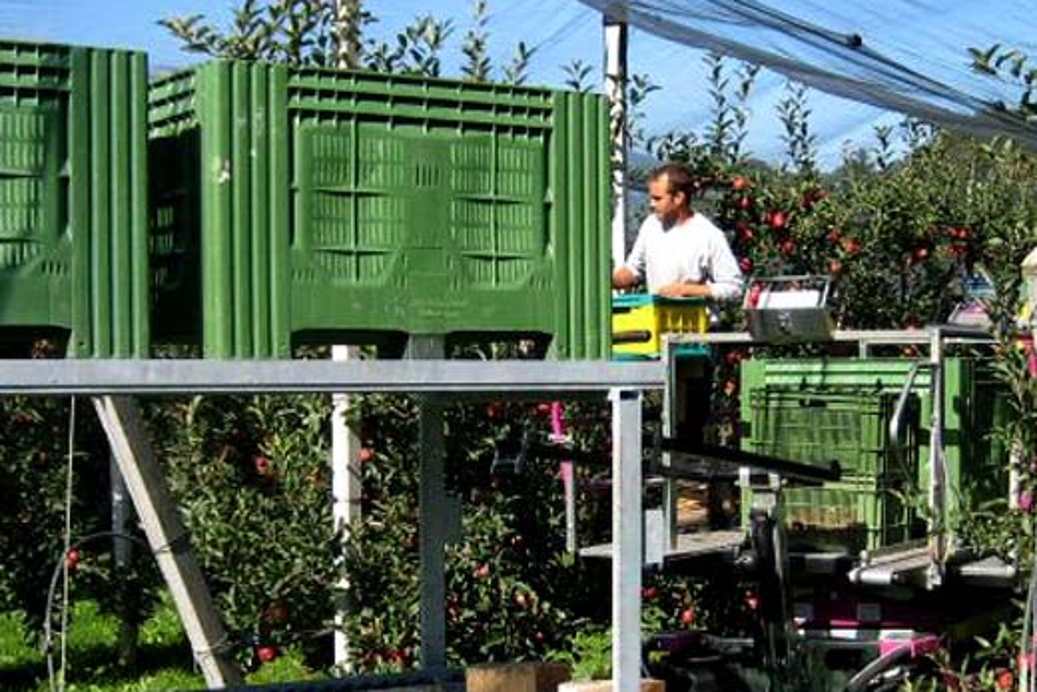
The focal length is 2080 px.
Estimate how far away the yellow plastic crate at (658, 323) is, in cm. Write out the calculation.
Endpoints: (610, 324), (710, 324)
Real size ~ 41.0 cm
Size in pixels = 710 - 610 = 100 px
Depth = focal length * real size / size in pixels = 2080 * 41.0 / 100 = 852.8 cm
